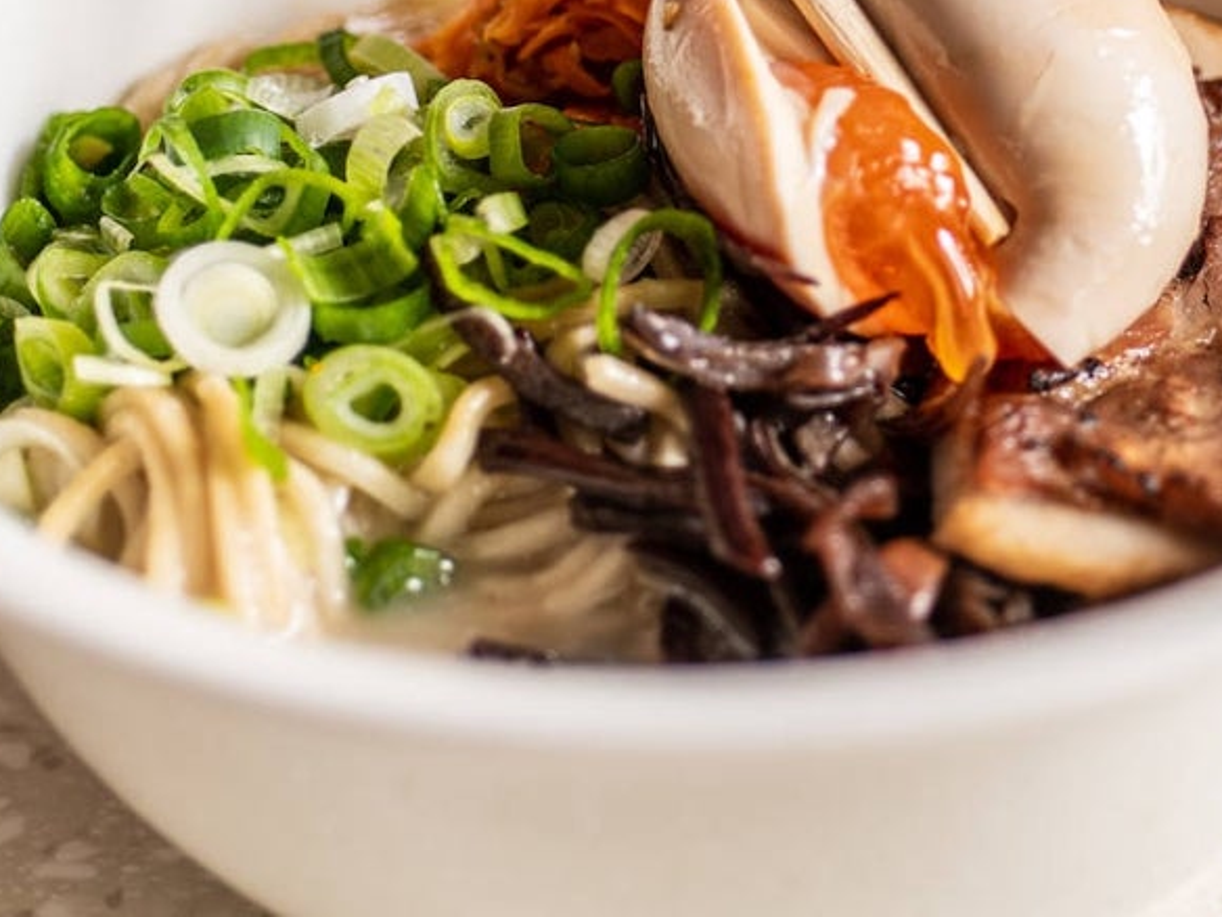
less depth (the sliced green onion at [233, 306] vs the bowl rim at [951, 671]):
The bowl rim
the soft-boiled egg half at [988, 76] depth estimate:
41.0 cm
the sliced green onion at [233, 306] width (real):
1.6 cm
